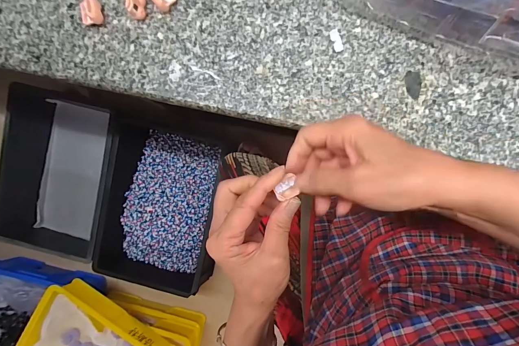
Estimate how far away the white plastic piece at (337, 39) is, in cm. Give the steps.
Opposite edges: (332, 29), (340, 52)
Physical span ~ 2.3 cm
Apparent span = sqrt((340 - 332)**2 + (52 - 29)**2) = 24 px
Focal length ~ 280 px
Depth = focal length * physical span / apparent span = 280 * 2.3 / 24 = 26.8 cm
